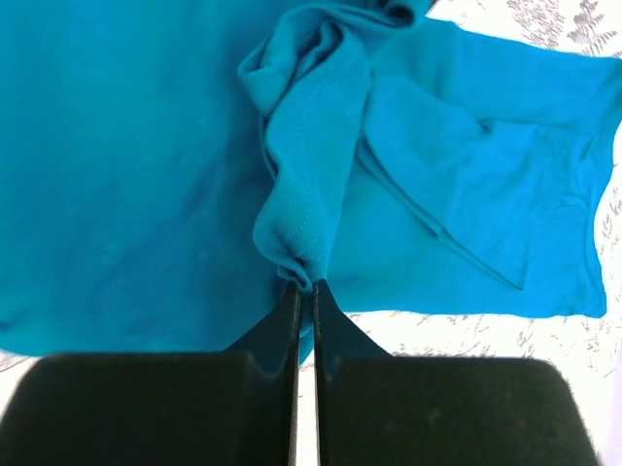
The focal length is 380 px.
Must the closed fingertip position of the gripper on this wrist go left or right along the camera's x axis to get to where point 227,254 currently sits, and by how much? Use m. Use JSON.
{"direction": "left", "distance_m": 0.038}

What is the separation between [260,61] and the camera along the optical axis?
0.143m

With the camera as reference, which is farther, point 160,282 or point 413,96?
point 413,96

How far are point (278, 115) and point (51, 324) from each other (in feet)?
0.436

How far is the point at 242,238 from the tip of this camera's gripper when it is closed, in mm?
50

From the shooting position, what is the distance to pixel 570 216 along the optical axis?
28.7 centimetres

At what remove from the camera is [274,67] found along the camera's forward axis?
137 mm

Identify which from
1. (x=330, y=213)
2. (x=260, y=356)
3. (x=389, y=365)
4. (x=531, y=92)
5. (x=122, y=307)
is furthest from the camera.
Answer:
(x=531, y=92)

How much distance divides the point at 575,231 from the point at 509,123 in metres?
0.113

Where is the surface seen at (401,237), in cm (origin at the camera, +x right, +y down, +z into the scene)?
(5.4, 0.0, 22.8)

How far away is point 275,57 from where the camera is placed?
13.7 centimetres

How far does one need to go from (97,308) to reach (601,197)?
359mm

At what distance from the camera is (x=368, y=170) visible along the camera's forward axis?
0.693ft

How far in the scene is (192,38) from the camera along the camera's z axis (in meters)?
0.168

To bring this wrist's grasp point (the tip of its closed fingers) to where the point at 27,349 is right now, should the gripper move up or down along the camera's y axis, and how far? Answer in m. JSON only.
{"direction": "down", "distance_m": 0.029}

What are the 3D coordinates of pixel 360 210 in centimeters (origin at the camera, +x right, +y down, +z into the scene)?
(2.7, -1.5, 21.3)

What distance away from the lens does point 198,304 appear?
0.181 metres

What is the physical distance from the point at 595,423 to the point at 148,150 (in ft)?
1.511

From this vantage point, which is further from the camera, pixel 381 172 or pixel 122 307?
pixel 381 172

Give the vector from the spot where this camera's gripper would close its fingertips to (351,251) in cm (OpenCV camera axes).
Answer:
(2.4, -1.1, 6.8)

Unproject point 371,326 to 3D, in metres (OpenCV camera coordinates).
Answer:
(0.039, 0.058, 0.247)

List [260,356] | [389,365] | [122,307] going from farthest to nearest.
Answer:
[122,307] > [260,356] > [389,365]

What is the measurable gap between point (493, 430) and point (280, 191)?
106mm

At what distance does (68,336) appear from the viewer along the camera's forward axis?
0.166 metres

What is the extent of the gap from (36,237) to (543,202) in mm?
305

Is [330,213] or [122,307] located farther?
[122,307]

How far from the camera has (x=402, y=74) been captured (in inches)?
8.43
